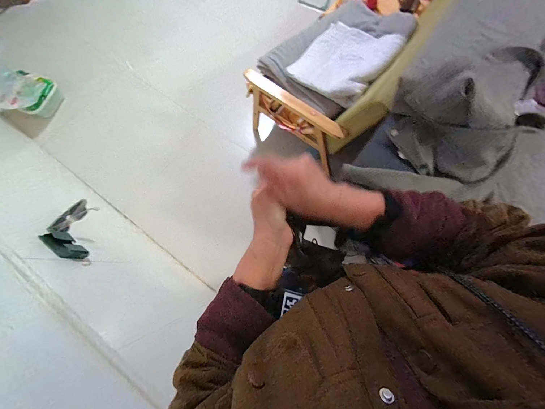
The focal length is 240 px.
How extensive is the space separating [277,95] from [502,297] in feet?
3.548

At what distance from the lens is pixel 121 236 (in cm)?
116.4

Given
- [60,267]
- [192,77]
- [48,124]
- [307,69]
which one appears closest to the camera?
[60,267]

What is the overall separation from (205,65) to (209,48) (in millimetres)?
154

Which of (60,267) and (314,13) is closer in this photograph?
(60,267)

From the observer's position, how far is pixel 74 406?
1.151ft

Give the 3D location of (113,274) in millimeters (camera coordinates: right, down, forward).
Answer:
(-491, 215, 729)

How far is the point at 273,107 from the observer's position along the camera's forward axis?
1.214 meters

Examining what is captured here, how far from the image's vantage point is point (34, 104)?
1.511m

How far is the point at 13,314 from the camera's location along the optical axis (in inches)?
15.76

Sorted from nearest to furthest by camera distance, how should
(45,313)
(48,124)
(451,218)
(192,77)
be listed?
(451,218), (45,313), (48,124), (192,77)

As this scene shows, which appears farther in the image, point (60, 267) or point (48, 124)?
point (48, 124)

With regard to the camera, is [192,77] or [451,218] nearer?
[451,218]

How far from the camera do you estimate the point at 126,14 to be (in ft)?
6.392

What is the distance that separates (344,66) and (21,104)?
6.414ft

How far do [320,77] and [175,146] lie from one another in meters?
1.186

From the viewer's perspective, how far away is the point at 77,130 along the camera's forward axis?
1662 mm

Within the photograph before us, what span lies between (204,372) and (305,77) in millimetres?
1169

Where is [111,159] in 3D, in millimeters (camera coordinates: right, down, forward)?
(-1215, -338, 1784)

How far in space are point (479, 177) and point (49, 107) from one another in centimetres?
237.5

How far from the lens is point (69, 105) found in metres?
1.598

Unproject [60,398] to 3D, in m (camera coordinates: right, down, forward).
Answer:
(-0.317, 0.290, 0.353)

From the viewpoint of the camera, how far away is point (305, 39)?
3.869ft
